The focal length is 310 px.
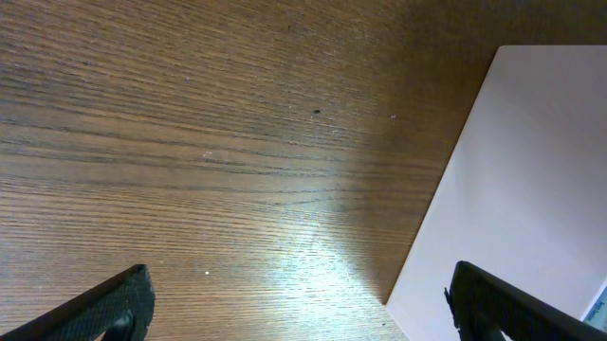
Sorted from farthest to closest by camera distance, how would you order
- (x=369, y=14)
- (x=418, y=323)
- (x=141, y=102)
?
(x=418, y=323) → (x=369, y=14) → (x=141, y=102)

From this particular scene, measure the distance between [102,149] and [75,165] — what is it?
12 millimetres

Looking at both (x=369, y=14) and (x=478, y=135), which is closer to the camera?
(x=369, y=14)

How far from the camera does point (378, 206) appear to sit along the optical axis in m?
0.19

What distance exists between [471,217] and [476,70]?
8.7 cm

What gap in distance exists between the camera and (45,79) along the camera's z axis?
0.11 metres

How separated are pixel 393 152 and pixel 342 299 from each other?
0.11 m

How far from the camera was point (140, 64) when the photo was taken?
12.0 cm

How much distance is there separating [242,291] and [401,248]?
0.358ft

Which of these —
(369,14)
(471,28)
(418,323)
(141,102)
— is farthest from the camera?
(418,323)

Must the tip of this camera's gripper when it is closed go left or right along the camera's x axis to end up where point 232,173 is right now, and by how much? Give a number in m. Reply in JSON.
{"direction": "left", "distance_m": 0.034}

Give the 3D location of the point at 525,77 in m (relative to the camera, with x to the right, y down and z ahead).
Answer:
(0.118, -0.050, 0.162)

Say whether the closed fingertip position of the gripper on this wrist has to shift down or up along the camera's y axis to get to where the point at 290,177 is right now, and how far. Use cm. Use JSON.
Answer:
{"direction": "up", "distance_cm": 3.0}

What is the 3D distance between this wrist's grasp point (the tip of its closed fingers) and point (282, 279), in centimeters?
9.5

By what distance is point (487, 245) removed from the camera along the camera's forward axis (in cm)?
17.0

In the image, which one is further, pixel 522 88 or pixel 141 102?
pixel 522 88

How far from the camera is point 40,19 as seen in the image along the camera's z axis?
0.10 metres

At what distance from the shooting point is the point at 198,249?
0.515 ft

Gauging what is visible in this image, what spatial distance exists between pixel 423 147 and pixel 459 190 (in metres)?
0.04

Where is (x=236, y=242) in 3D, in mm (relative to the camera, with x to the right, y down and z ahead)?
(-36, 38, 163)

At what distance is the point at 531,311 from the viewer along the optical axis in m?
0.06

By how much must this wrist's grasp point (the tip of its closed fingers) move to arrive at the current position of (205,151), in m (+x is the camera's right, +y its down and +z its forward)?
(-0.044, -0.043, 0.045)

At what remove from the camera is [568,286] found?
0.439ft

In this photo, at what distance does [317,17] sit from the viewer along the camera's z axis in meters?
0.14

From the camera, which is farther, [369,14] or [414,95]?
[414,95]

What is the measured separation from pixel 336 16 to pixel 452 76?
80mm

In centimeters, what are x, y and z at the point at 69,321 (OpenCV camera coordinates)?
(-4.8, 3.1, 6.3)
